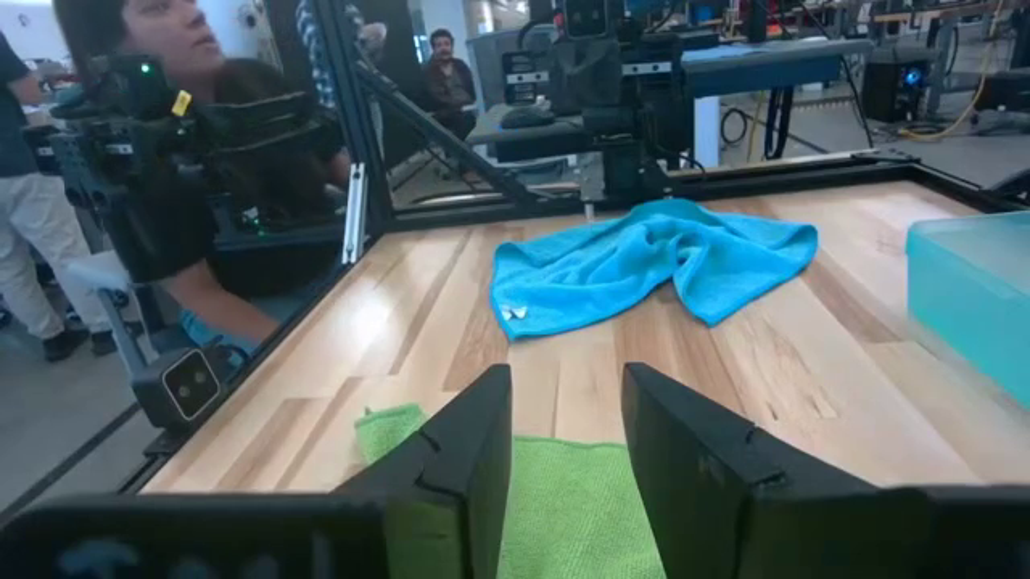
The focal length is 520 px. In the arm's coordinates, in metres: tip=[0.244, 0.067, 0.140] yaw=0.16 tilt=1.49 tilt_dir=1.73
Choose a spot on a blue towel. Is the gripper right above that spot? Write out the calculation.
Blue towel: at (573, 275)
Spot straight below the gripper: below the image
Gap right in the image ≈ 0.032 m
Gap up in the image ≈ 0.377 m
Image right, in the arm's axes = (cos(yaw), sin(yaw)) = (cos(0.16), sin(0.16)) = (0.987, 0.159)
Image up, in the arm's axes = (-sin(yaw), cos(yaw)) = (-0.159, 0.987)
Move = gap right * image right + gap up * image up = 0.032 * (0.987, 0.159) + 0.377 * (-0.159, 0.987) = (-0.028, 0.377) m
New position = tip + move = (0.244, 0.067) + (-0.028, 0.377) = (0.216, 0.444) m
Distance to move = sqrt((-0.028)^2 + 0.377^2) = 0.378 m
Lined up (within 0.02 m)? 0.378 >= 0.02, so no
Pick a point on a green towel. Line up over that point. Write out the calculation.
Green towel: at (576, 529)
Spot straight below the gripper: below the image
Gap right in the image ≈ 0.006 m
Gap up in the image ≈ 0.099 m
Image right, in the arm's axes = (cos(yaw), sin(yaw)) = (cos(0.16), sin(0.16)) = (0.987, 0.159)
Image up, in the arm's axes = (-sin(yaw), cos(yaw)) = (-0.159, 0.987)
Move = gap right * image right + gap up * image up = 0.006 * (0.987, 0.159) + 0.099 * (-0.159, 0.987) = (-0.010, 0.099) m
New position = tip + move = (0.244, 0.067) + (-0.010, 0.099) = (0.234, 0.166) m
Distance to move = sqrt((-0.010)^2 + 0.099^2) = 0.100 m
Lined up to begin with (within 0.02 m)? 0.100 >= 0.02, so no
